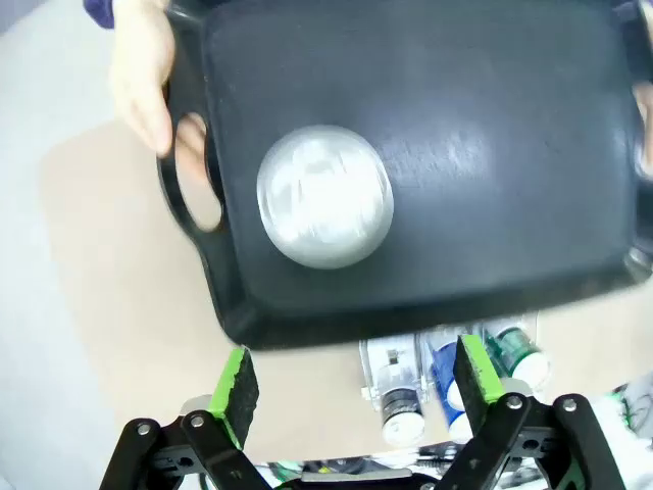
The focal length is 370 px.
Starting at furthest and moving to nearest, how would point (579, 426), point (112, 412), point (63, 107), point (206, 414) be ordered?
point (112, 412)
point (63, 107)
point (206, 414)
point (579, 426)

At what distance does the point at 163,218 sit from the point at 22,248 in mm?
335

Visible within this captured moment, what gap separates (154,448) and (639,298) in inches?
27.42

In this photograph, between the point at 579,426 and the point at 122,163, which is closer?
the point at 579,426

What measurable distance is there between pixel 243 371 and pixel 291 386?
1.396 ft

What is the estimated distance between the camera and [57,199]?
1.600 feet

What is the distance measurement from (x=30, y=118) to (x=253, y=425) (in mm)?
652

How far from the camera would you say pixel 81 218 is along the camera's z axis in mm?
492

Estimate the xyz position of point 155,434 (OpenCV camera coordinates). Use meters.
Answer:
(-0.052, 0.056, 0.094)

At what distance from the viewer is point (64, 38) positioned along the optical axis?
428mm

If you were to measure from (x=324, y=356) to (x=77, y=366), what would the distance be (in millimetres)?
487

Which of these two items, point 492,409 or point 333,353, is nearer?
point 492,409

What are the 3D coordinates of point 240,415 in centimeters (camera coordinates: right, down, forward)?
(-3.0, 5.8, 11.9)

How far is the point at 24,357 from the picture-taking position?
582 mm

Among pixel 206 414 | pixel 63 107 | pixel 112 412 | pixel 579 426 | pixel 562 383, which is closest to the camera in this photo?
pixel 579 426

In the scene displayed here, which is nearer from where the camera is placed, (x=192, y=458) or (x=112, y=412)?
(x=192, y=458)

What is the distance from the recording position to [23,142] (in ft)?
1.547

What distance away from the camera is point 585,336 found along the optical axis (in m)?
0.485

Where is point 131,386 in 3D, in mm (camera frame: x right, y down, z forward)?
(-340, 239, 555)

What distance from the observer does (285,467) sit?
2.399 feet

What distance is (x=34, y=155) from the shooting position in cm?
47.6

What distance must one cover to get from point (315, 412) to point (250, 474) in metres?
0.501

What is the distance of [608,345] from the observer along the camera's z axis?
1.595 feet
